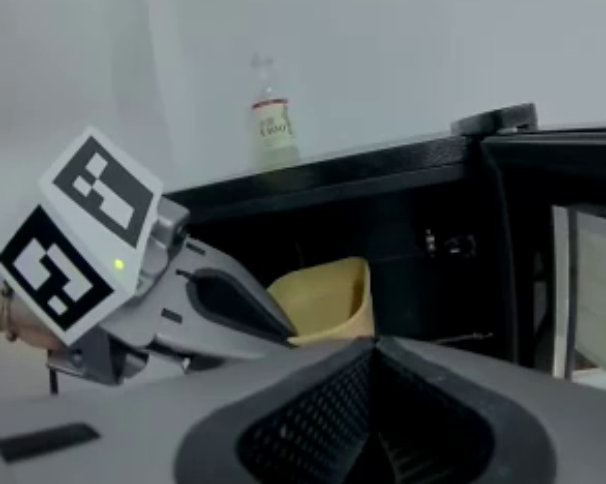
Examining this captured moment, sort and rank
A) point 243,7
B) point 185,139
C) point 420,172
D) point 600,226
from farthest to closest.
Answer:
point 185,139 → point 243,7 → point 420,172 → point 600,226

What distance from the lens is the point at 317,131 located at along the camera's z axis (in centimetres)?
57.5

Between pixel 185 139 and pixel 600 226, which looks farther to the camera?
pixel 185 139

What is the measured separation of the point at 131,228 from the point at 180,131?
0.576m

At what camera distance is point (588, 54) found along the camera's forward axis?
350 millimetres

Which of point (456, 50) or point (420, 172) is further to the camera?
point (456, 50)

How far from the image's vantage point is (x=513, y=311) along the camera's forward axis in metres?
0.185

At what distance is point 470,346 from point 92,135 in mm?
332

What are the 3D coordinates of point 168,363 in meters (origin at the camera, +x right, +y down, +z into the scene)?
(-0.083, 0.074, 0.190)

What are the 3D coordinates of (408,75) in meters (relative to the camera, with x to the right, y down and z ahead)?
(0.181, -0.300, 0.487)

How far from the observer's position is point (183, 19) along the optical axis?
1.897ft

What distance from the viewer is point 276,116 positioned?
50.4 centimetres

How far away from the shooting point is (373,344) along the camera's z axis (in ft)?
0.348

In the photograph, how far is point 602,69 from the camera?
34.8 cm

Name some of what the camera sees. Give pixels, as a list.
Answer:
- container (321, 292)

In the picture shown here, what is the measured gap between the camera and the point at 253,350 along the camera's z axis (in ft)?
0.670

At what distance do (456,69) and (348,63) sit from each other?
0.201 metres

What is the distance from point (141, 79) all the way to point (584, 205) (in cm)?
79.4
